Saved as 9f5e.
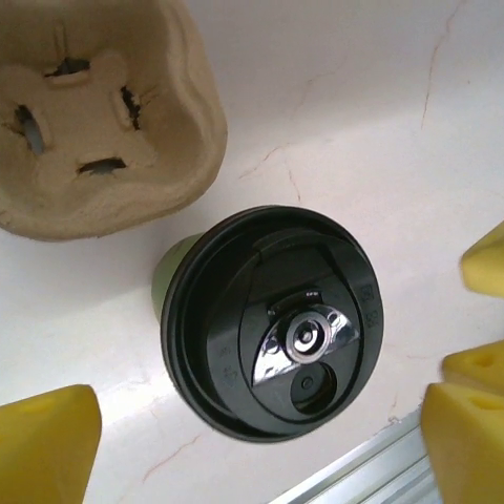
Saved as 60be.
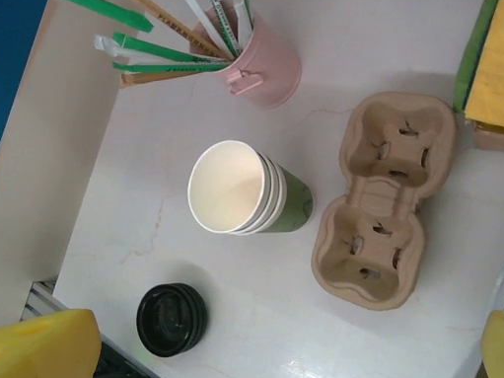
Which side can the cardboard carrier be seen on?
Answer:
right
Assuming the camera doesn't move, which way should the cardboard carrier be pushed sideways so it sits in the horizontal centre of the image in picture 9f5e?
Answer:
right
